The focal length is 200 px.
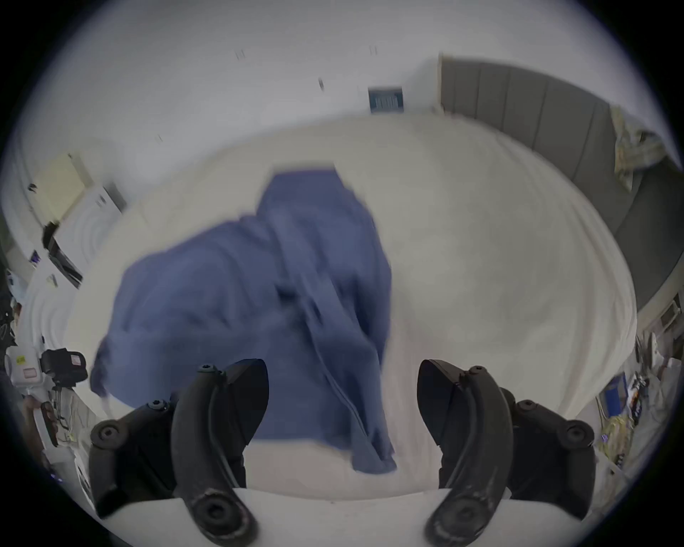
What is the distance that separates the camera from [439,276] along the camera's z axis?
0.744 ft

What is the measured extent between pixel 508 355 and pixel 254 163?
71.1 cm

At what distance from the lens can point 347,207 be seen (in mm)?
301

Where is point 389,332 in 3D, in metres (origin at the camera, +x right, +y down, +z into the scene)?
(0.050, 0.061, 0.202)

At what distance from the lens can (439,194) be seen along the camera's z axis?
11.97 inches

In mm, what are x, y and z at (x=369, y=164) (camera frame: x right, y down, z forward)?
(59, -233, 389)

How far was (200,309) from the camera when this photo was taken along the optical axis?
0.243 meters

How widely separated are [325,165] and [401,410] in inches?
18.17

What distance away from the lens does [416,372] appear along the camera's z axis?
175 mm

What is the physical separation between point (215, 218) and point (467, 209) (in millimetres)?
486

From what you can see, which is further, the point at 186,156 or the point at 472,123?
the point at 186,156

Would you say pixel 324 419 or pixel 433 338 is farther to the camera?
pixel 433 338

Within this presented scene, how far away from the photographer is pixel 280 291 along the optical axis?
0.244 m

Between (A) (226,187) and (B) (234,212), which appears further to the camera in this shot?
(A) (226,187)

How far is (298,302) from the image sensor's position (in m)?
0.230

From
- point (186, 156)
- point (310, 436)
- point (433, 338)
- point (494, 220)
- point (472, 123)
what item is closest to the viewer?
point (310, 436)

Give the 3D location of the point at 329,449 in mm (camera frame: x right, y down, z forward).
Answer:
(-12, 168, 146)

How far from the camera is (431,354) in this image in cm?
18.2

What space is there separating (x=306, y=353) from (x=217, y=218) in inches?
13.83

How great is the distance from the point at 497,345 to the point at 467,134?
618 mm

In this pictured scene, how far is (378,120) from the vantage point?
0.630 metres

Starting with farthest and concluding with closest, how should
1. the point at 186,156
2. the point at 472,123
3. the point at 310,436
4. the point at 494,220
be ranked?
1. the point at 186,156
2. the point at 472,123
3. the point at 494,220
4. the point at 310,436

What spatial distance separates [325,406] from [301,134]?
2.672 ft
